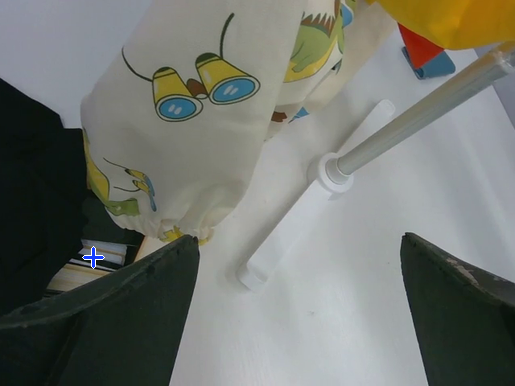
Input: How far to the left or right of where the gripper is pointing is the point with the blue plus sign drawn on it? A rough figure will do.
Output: Probably 16 centimetres left.
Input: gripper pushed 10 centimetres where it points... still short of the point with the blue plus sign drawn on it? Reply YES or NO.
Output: NO
